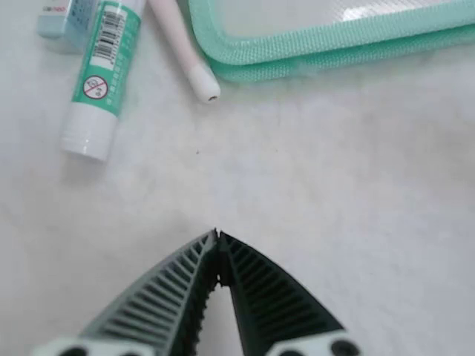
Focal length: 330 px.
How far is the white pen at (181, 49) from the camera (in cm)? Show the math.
Actual size ≈ 1.0 cm
Edge pixels: (174, 53), (192, 44)
Size in pixels = √((192 − 174)² + (53 − 44)²) = 20 px
Depth = focal length × actual size ÷ size in pixels = 330 × 1.0 ÷ 20 = 16.5 cm
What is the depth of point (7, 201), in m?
0.162
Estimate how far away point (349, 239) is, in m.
0.139
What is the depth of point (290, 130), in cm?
15.2
